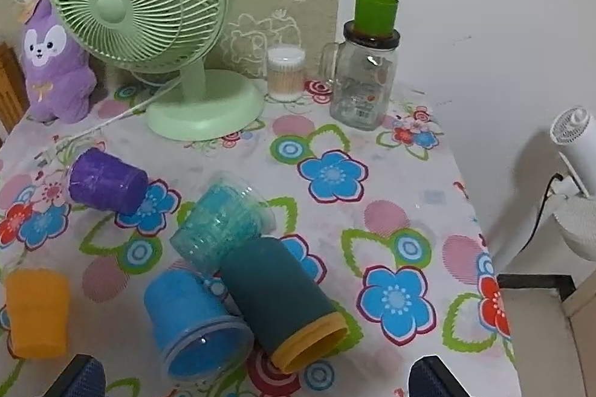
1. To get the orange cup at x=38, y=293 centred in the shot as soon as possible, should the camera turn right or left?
left
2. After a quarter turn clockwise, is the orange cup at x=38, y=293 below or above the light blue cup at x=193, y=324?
above
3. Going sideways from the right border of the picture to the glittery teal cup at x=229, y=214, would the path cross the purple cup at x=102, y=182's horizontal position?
no
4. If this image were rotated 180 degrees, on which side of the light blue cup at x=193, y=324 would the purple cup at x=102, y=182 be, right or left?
right
